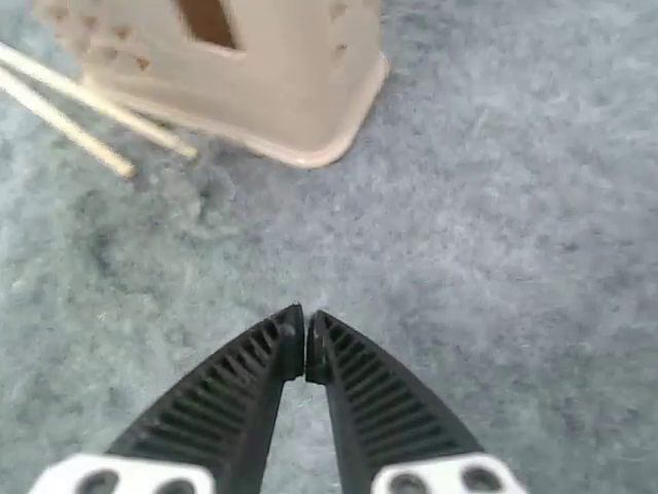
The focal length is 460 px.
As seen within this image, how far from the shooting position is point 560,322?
165mm

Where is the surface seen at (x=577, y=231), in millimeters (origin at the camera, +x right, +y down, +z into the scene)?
(91, -6, 178)

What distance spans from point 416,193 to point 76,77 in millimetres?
182

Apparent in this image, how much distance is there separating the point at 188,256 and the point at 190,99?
0.066 meters

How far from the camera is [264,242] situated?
18.7cm

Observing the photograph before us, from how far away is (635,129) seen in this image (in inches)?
7.58

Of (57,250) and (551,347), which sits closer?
(551,347)

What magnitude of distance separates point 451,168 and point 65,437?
177 millimetres

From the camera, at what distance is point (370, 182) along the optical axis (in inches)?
7.64

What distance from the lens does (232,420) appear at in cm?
9.0

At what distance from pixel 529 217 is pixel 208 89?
13.6cm

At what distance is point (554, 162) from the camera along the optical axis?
0.624 ft

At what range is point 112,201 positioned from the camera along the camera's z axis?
0.202 m

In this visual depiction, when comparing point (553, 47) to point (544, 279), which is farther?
point (553, 47)

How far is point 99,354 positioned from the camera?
0.175 metres

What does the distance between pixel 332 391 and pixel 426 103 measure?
148 mm

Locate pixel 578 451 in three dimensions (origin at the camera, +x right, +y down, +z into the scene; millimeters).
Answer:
(76, 65, 148)

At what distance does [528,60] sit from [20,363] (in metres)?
0.247

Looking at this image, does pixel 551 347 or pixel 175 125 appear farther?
pixel 175 125

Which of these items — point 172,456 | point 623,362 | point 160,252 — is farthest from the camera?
point 160,252

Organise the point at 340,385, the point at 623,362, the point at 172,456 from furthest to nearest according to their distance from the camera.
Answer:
the point at 623,362 → the point at 340,385 → the point at 172,456

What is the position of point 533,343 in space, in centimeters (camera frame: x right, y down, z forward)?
(6.8, 3.3, 16.3)

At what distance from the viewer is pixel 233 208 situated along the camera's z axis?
0.639 ft
